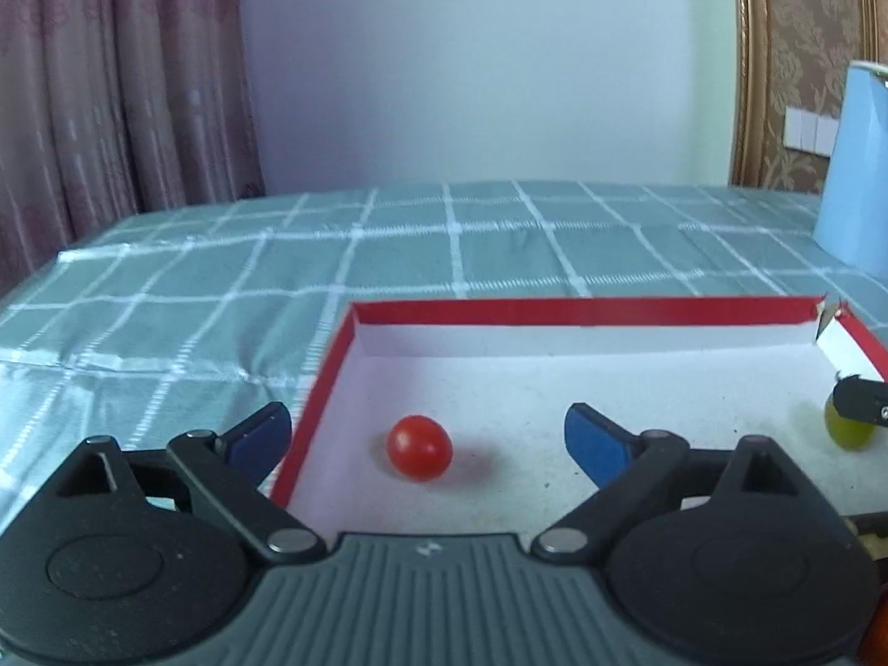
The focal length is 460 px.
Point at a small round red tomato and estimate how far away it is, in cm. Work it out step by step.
Position in the image: (418, 444)
Opposite edges: (398, 470), (441, 427)
Apparent size = √((441 - 398)² + (470 - 427)²) = 61 px
True size ≈ 2.5 cm
Depth = focal length × true size / apparent size = 460 × 2.5 / 61 = 18.9 cm
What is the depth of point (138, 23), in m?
0.683
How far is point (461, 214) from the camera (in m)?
0.474
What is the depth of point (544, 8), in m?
0.875
